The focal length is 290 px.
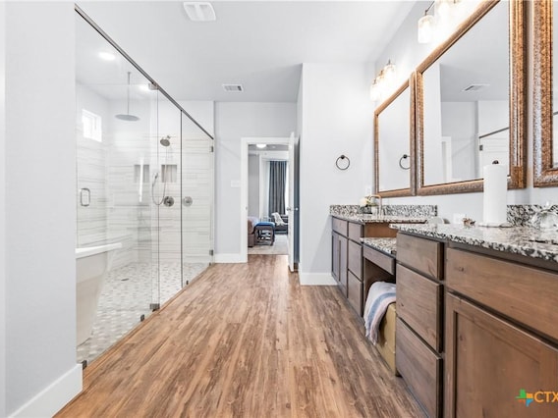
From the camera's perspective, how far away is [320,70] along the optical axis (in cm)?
354

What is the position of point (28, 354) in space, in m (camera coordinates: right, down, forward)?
(-1.01, 0.59, 1.22)

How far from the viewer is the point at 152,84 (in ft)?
8.81

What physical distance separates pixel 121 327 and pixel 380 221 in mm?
2069

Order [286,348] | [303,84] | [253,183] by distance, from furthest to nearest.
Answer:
[253,183], [303,84], [286,348]

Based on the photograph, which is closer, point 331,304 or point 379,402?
point 379,402

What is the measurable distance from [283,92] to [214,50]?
1.41 meters

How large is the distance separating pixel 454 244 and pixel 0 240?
164 centimetres

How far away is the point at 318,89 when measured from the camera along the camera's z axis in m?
3.53

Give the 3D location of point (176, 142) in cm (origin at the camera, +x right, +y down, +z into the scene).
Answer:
(-115, -75, 336)

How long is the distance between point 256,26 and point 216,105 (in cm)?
222

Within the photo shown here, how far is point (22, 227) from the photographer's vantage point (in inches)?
47.5

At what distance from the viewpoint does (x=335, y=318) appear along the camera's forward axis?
2.46 meters

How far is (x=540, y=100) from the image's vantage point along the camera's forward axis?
122cm

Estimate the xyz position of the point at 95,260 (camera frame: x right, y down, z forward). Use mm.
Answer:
(-1185, 334, 1942)

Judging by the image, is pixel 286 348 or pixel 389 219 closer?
pixel 286 348

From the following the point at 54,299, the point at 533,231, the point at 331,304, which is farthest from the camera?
the point at 331,304

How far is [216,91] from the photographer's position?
14.4 feet

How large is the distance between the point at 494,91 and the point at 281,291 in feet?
8.29

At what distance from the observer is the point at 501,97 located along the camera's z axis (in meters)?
1.44

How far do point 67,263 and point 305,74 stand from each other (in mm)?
3106

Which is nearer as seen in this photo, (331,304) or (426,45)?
(426,45)

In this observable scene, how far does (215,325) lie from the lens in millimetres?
2316
